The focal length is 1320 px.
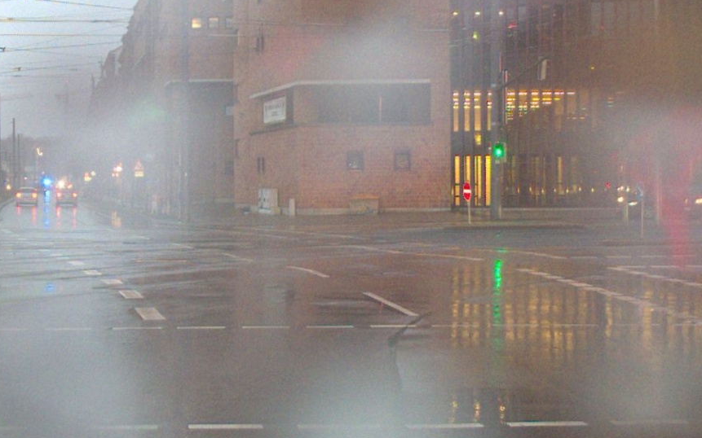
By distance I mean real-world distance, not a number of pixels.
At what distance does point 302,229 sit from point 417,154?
272 inches

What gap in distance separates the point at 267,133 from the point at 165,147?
7.78 m

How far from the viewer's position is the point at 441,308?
6723cm

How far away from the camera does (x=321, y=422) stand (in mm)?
8331

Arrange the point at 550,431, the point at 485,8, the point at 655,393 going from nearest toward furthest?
the point at 550,431, the point at 655,393, the point at 485,8

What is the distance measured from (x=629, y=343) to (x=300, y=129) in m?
27.9

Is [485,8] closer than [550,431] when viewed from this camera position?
No

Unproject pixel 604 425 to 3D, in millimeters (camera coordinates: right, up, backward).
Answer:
(1601, -1240, -8393)

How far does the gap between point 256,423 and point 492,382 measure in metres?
2.58

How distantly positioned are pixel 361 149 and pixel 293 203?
4.39 metres

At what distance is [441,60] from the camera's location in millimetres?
66826

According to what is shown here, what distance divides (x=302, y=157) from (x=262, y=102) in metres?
10.9

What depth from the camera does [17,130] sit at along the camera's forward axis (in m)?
57.2

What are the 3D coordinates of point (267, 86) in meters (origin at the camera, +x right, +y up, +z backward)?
(-4.72, 7.14, -74.15)

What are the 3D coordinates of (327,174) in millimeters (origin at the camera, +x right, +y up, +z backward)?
(-1202, 2165, -67075)

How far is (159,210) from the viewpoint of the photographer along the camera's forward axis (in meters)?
78.9

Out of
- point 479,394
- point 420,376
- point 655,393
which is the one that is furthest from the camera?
point 655,393

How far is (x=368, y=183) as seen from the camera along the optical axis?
67054 millimetres

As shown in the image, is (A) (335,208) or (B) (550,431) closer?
(B) (550,431)

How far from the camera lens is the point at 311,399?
9315 mm

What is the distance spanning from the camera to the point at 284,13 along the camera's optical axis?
70.0m

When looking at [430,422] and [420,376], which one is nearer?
[430,422]

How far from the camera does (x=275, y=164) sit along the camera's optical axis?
72597mm
